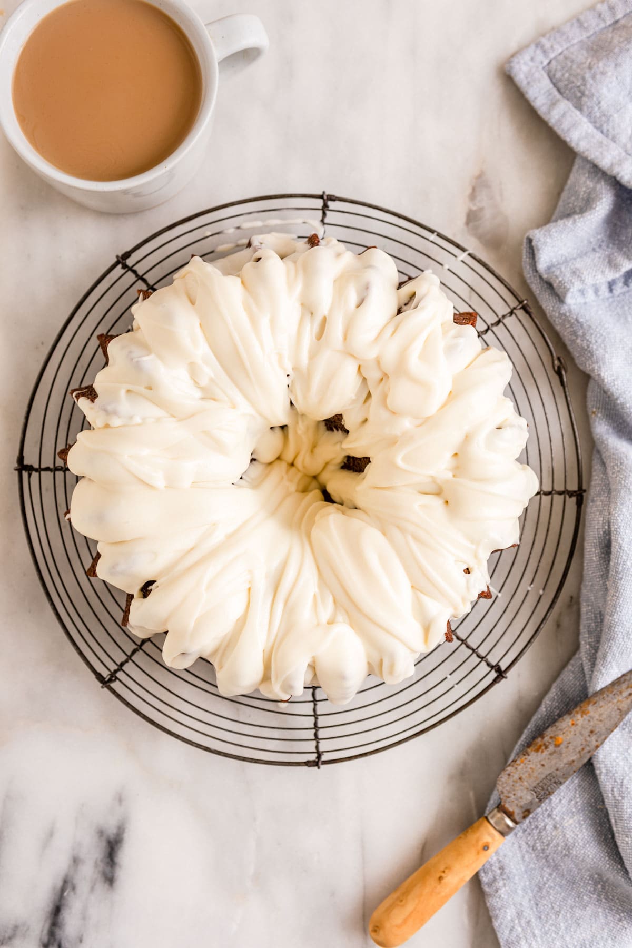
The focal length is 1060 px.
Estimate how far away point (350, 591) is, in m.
0.484
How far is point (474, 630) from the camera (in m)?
0.594
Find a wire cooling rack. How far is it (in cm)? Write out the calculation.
Position in the image: (377, 700)
Edge pixels: (197, 742), (424, 226)
Size in the image = √((424 − 197)² + (742 − 226)²) = 564 px
Physical size ≈ 31.5 cm
Distance from the camera = focal length × physical size ÷ size in the image = 1060 × 31.5 ÷ 564 = 59.2 cm
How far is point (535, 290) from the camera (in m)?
0.591
